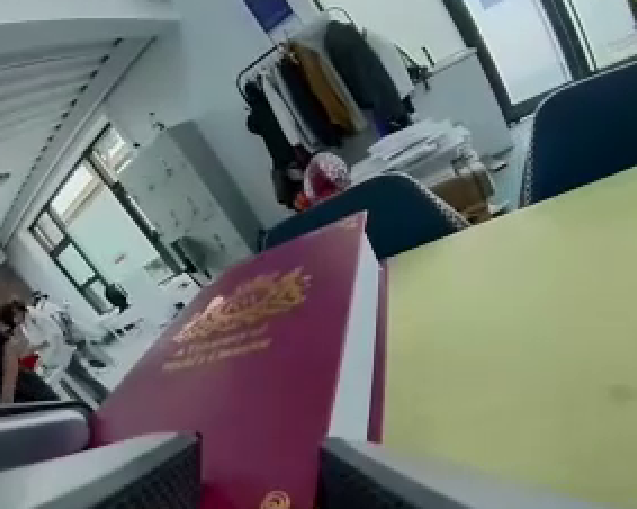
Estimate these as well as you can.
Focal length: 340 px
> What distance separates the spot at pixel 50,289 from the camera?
193.2 inches
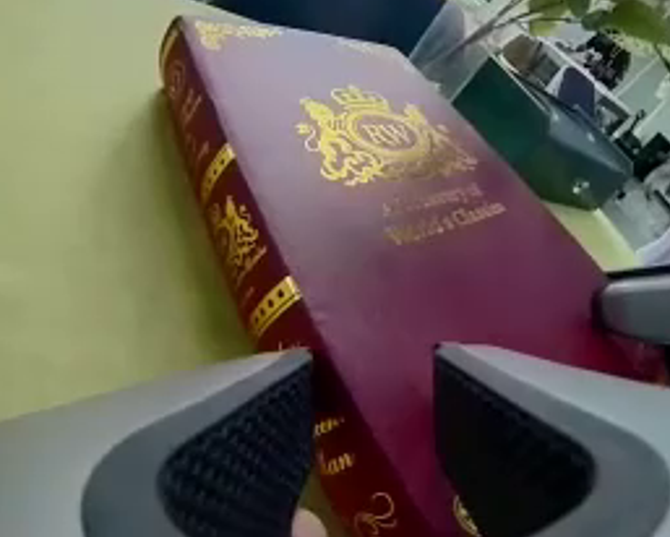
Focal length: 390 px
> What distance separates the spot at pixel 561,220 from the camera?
16.1 inches
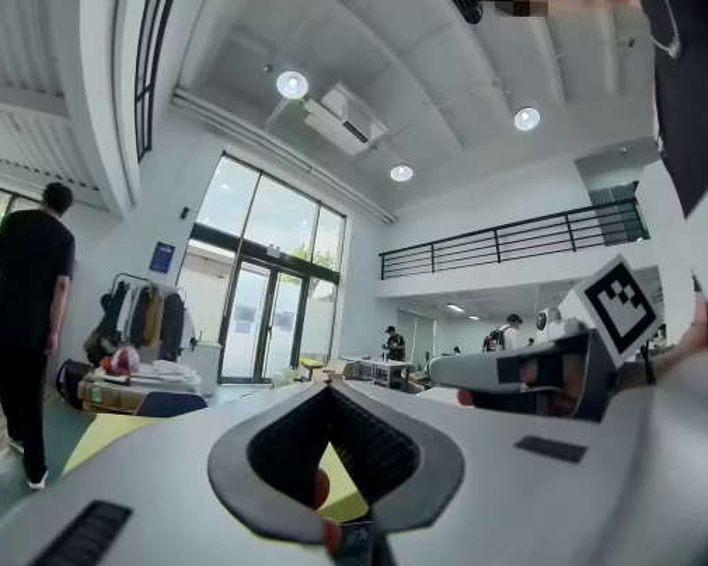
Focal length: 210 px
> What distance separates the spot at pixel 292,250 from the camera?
177.3 inches
